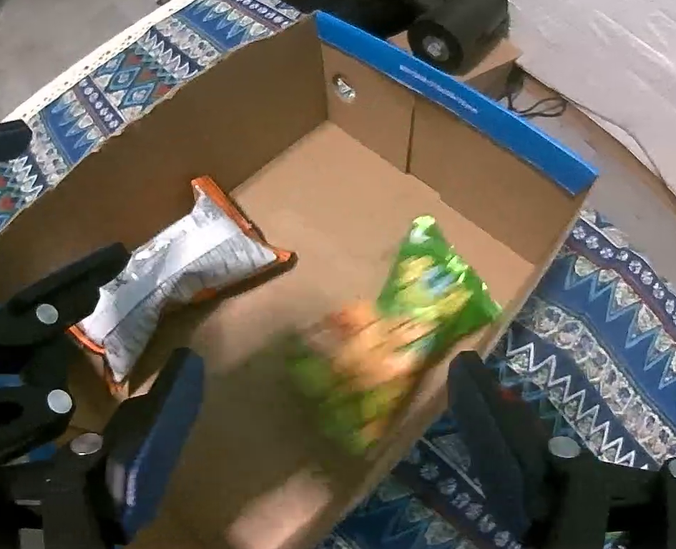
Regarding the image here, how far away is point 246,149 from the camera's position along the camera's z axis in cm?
32.5

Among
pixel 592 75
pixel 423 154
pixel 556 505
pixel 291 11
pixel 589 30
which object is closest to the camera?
pixel 556 505

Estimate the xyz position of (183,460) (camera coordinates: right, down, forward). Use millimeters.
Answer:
(-100, 123, 259)

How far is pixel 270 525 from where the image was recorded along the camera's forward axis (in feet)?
0.79

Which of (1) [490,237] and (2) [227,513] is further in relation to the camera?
(1) [490,237]

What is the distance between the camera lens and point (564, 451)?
0.07m

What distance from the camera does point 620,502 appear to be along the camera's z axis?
0.07 m

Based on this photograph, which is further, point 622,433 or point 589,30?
point 589,30

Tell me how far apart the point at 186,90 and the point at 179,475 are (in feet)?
0.81

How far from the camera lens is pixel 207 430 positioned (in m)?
0.27

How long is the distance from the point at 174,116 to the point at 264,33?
21.6 centimetres

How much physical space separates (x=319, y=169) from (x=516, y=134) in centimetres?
17.2

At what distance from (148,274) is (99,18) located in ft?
4.53

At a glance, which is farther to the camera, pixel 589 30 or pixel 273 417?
pixel 589 30

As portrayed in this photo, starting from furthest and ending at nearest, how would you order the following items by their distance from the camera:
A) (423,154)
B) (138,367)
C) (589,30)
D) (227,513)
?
(589,30) → (423,154) → (138,367) → (227,513)

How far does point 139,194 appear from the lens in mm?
270

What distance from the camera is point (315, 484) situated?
25.2cm

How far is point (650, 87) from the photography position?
0.60 metres

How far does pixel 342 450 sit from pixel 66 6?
1.77 m

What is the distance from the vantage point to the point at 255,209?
1.115 feet

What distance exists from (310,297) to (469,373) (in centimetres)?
21.1

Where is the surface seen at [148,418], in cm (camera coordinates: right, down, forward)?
(-3.9, 3.0, 8.2)

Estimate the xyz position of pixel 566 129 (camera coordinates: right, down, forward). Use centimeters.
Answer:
(48.8, -29.9, 81.0)
